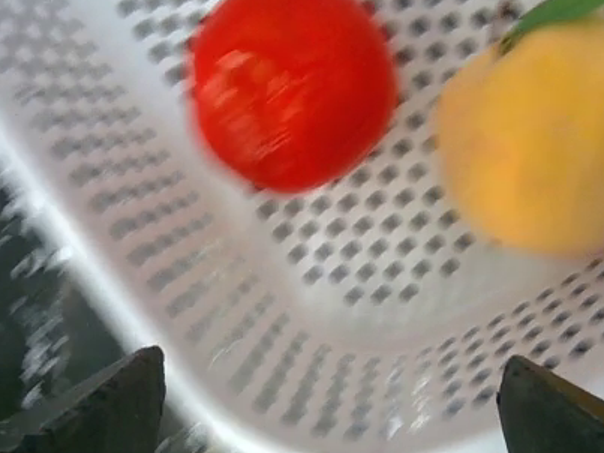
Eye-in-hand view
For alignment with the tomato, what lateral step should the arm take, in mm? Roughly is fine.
11 mm to the left.
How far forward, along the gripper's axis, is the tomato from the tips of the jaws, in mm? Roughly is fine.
91 mm.
